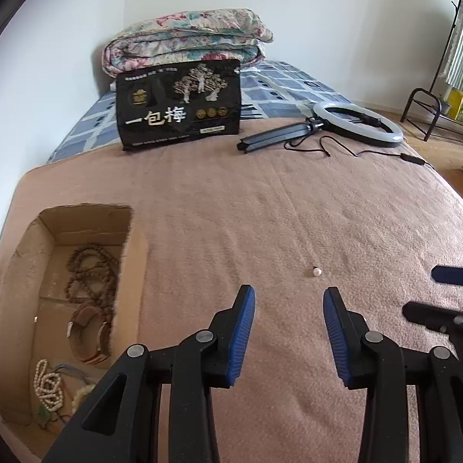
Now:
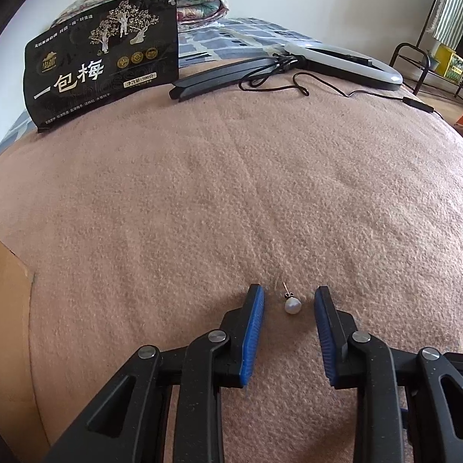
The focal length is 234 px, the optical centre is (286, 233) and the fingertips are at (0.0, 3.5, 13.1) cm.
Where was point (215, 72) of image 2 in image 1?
[268, 134]
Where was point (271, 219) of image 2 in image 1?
[306, 232]
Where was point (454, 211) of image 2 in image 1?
[418, 236]
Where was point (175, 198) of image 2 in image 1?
[254, 217]
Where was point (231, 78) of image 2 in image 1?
[278, 139]
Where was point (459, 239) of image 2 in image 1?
[418, 253]
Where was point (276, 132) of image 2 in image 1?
[308, 183]
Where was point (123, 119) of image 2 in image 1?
[204, 158]
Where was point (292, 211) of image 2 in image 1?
[316, 229]
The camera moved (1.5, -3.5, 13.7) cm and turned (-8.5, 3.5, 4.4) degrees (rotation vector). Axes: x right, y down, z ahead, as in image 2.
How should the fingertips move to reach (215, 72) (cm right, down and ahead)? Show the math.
In image 1: (268, 134)
Lens distortion: too large to triangulate
Estimated depth ~ 22.3 cm
Right of the camera ~ -8.6 cm
Down from the camera ~ -19.3 cm
From the fingertips = (right, down, depth) - fingertips = (-8.6, -19.3, 22.3) - (0.0, 3.5, 13.1) = (-8.6, -22.8, 9.2) cm
Between the fingers? no
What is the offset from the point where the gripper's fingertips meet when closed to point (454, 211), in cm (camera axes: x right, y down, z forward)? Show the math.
In image 1: (418, 236)
Lens distortion: too large to triangulate
Estimated depth ~ 18.6 cm
Right of the camera ~ 16.4 cm
Down from the camera ~ -2.2 cm
From the fingertips = (right, down, depth) - fingertips = (16.4, -2.2, 18.6) - (0.0, 3.5, 13.1) = (16.4, -5.7, 5.5) cm
Between the fingers? no
